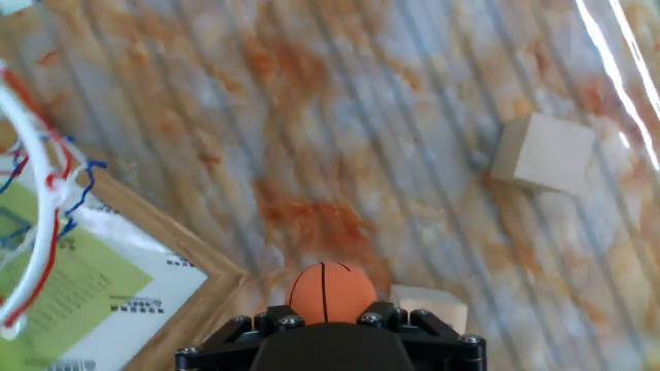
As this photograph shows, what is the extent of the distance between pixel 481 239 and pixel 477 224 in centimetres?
1.5

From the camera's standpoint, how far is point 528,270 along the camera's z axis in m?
0.428

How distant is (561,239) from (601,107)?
13.1 cm

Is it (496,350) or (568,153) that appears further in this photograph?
(496,350)

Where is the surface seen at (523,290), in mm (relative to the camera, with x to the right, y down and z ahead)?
(173, 90, 428)

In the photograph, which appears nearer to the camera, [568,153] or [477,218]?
[568,153]

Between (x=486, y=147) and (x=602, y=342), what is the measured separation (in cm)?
21.0

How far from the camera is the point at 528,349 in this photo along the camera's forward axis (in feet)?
1.405

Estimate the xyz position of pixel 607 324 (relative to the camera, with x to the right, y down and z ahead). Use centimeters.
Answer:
(25.2, 12.1, 42.9)

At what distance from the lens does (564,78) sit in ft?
1.457

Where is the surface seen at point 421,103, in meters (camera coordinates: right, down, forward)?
(0.081, -0.082, 0.430)

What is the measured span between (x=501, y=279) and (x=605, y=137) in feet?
0.546

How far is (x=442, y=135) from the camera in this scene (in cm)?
42.9

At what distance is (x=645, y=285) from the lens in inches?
16.86

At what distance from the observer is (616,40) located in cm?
44.2

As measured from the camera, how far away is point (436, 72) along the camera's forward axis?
0.429 meters

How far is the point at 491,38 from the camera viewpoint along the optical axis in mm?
427

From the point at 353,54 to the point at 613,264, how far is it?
1.013ft

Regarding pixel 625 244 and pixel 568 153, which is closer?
pixel 568 153

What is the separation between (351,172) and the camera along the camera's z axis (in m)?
0.433

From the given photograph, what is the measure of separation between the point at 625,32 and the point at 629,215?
174 millimetres
